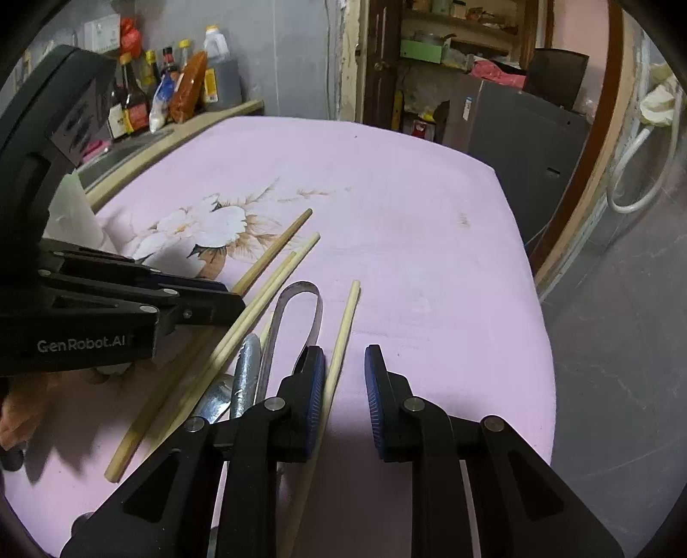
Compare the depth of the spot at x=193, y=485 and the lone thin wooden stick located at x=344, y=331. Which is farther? the lone thin wooden stick located at x=344, y=331
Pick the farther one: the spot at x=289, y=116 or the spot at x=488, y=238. the spot at x=289, y=116
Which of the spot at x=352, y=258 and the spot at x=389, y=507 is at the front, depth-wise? the spot at x=389, y=507
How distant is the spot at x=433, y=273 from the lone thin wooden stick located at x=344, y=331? 0.072 metres
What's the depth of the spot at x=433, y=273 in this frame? 0.163 metres
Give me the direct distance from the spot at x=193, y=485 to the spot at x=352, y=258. 0.151 metres
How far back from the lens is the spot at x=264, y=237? 0.184 metres
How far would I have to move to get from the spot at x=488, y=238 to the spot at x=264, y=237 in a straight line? 0.176 metres
